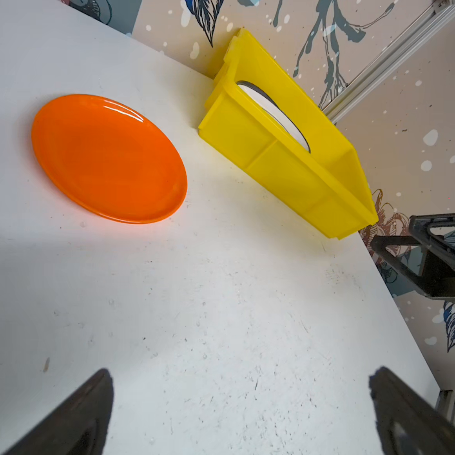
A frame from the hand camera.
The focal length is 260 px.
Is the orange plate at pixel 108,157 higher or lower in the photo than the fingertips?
The orange plate at pixel 108,157 is higher in the photo.
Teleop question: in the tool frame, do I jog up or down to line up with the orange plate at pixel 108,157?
In the end effector's frame, the vertical direction toward the orange plate at pixel 108,157 is up.
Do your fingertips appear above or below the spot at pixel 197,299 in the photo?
The fingertips appear below the spot at pixel 197,299 in the photo.
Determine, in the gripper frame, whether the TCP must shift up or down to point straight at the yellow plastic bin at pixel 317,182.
To aim directly at the yellow plastic bin at pixel 317,182, the end effector must shift, in its own frame, down.
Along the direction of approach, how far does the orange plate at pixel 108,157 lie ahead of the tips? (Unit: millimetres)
Ignoring sideways offset, the orange plate at pixel 108,157 is ahead of the fingertips along the gripper's pointing direction by 221mm.
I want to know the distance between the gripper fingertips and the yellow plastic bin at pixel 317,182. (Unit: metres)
Measured from the fingertips, the yellow plastic bin at pixel 317,182 is 0.392m away.
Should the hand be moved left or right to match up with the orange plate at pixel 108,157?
Compared with the jaws, the orange plate at pixel 108,157 is off to the left.
